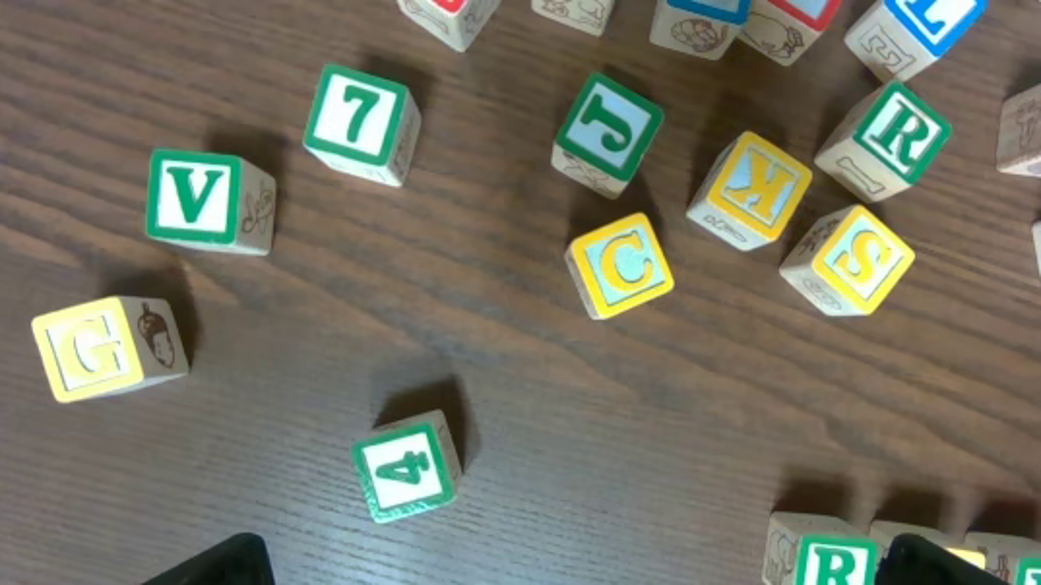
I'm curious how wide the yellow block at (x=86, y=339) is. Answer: 31 millimetres
